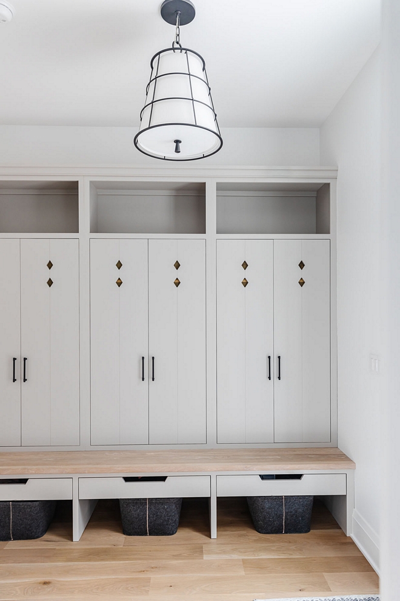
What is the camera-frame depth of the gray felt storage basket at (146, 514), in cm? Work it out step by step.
Edge pixels: (120, 516), (180, 516)
Actual span across the line of sight ~ 36.6 cm
Span in pixels = 180 - 120 = 60 px
Focal length ~ 430 px
Distance = focal length * actual span / span in pixels = 430 * 36.6 / 60 = 262.3 cm
